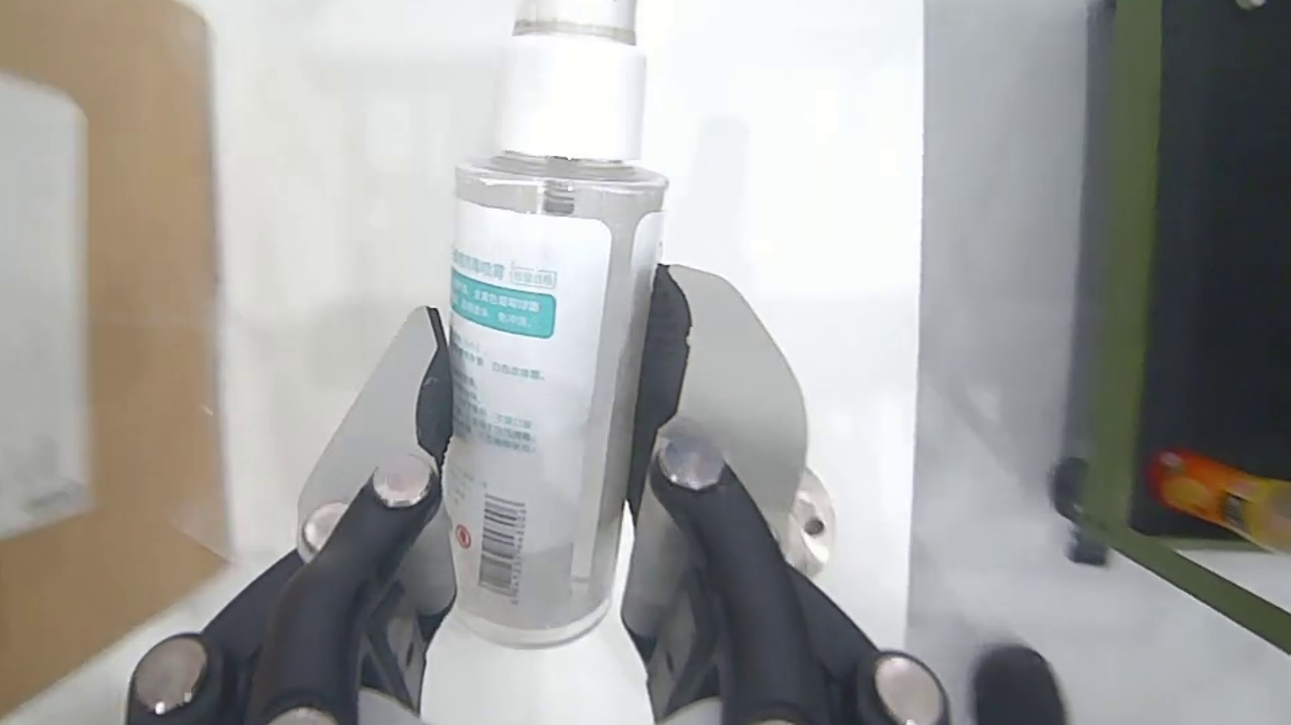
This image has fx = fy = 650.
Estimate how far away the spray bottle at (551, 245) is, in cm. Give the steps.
Real size ≈ 3.4 cm
Edges: (454, 241), (657, 251)
Apparent size = √((657 − 454)² + (251 − 241)²) = 203 px
Depth = focal length × real size / apparent size = 650 × 3.4 / 203 = 10.9 cm
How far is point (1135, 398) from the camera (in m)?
0.612
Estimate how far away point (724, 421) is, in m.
0.088
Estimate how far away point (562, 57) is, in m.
0.099
